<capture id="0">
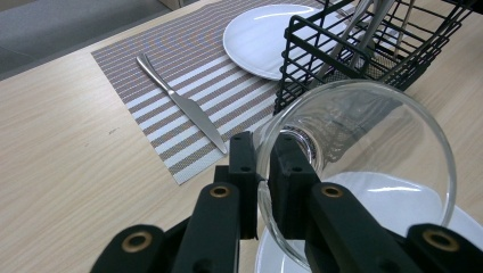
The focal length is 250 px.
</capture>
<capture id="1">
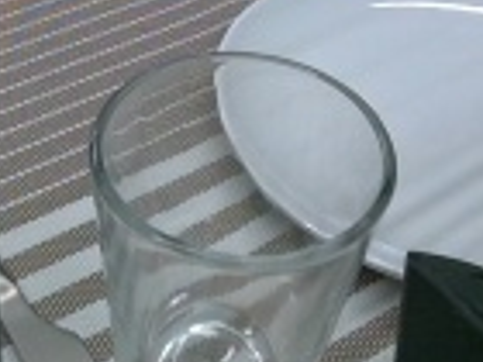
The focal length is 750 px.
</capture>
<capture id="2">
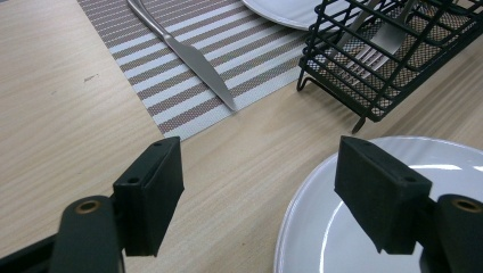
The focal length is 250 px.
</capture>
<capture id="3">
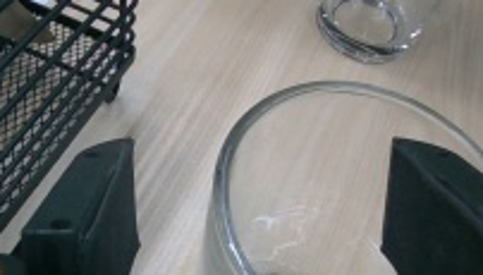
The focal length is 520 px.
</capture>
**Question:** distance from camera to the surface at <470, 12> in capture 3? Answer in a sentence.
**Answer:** The estimated depth of the surface at <470, 12> in capture 3 from the camera is 33.0 centimetres.

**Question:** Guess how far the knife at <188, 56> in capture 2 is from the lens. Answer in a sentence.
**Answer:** From the lens, the knife at <188, 56> in capture 2 is about 25.2 centimetres away.

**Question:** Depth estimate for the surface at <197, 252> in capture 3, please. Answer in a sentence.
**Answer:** Judging by eye, the surface at <197, 252> in capture 3 is 20.7 centimetres from the camera.

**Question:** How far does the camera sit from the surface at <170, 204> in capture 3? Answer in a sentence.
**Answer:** The z-distance from the camera to the surface at <170, 204> in capture 3 is 21.7 centimetres.

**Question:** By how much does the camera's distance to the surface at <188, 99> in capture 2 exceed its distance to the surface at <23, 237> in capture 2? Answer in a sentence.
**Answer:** The depth of the surface at <188, 99> in capture 2 exceeds that of the surface at <23, 237> in capture 2 by 6.7 centimetres.

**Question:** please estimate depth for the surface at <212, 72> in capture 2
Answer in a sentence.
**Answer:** From where the picture was taken, the surface at <212, 72> in capture 2 is about 23.9 centimetres away.

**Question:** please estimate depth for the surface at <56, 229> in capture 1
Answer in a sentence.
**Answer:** The camera is separated from the surface at <56, 229> in capture 1 by 27.7 centimetres.

